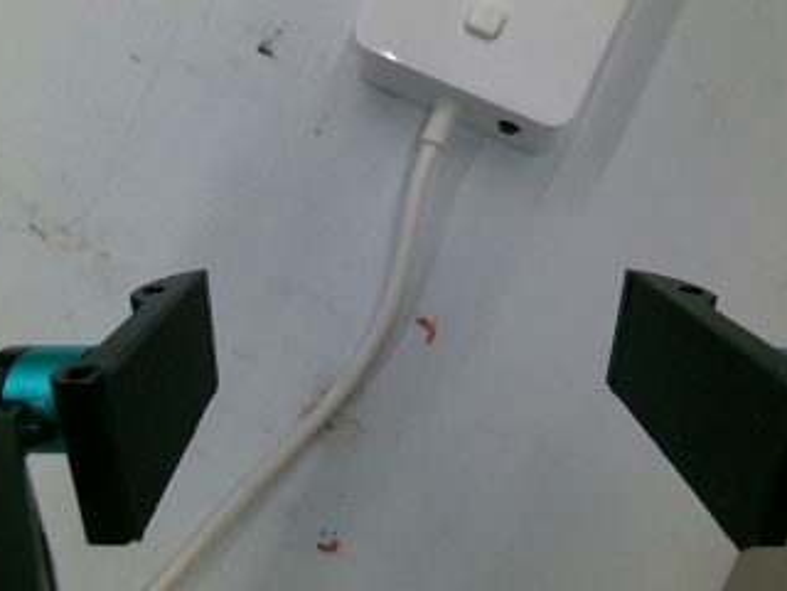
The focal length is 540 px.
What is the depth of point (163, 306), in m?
0.089
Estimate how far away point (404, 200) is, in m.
0.212
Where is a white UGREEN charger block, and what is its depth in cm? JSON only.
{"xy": [505, 55], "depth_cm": 19.0}
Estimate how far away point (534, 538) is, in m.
0.210
